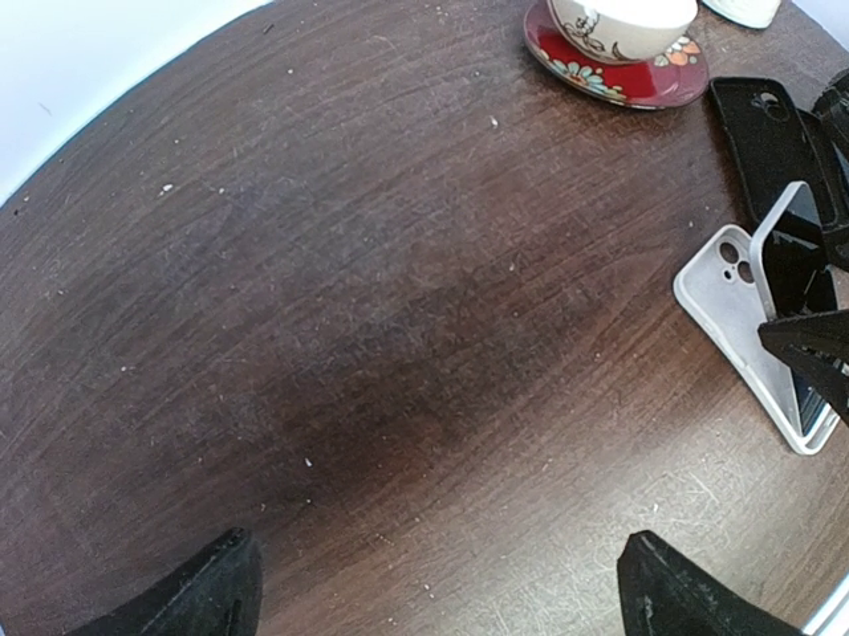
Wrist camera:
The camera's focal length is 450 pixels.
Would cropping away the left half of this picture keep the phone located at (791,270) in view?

yes

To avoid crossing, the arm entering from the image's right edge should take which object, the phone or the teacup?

the phone

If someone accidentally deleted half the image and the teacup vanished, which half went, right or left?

right

